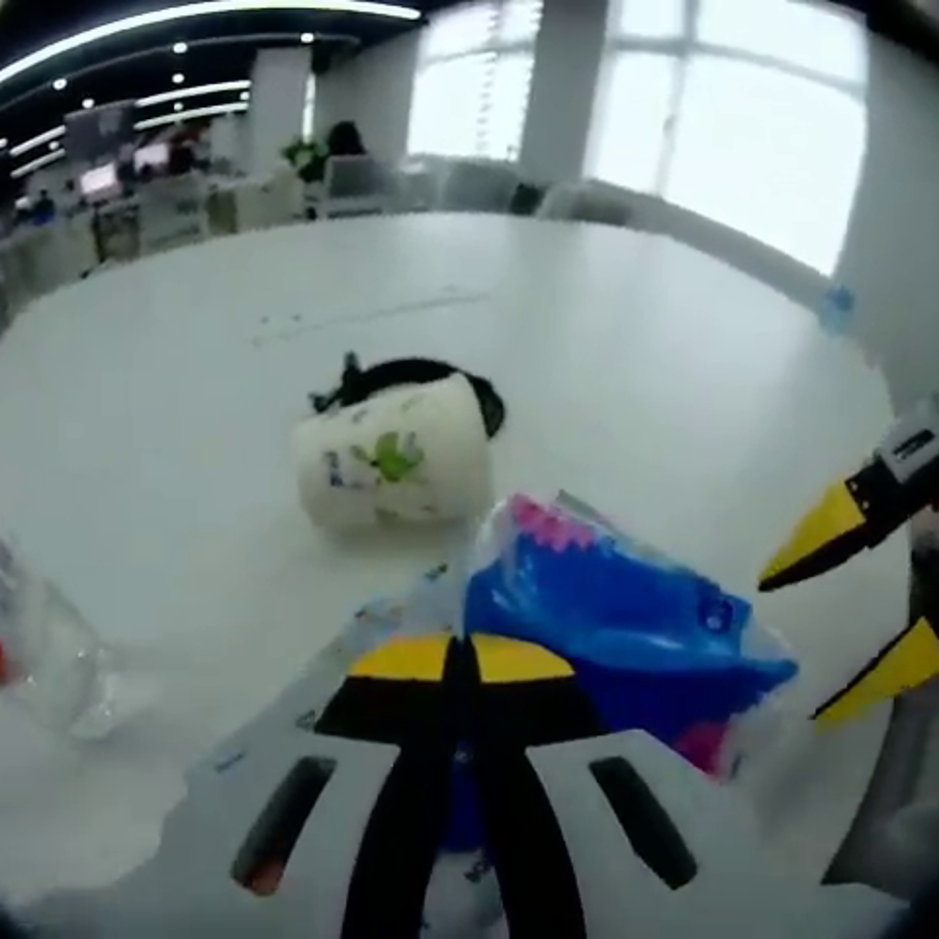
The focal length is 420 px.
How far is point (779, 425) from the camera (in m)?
0.35
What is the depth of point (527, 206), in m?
2.23
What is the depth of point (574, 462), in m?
0.26
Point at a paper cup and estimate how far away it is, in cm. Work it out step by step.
Location: (403, 454)
Endpoints: (298, 484), (486, 440)
Apparent size = √((486 − 298)² + (484 − 440)²) = 193 px
Actual size ≈ 8.3 cm
Depth = focal length × actual size ÷ apparent size = 420 × 8.3 ÷ 193 = 18.1 cm
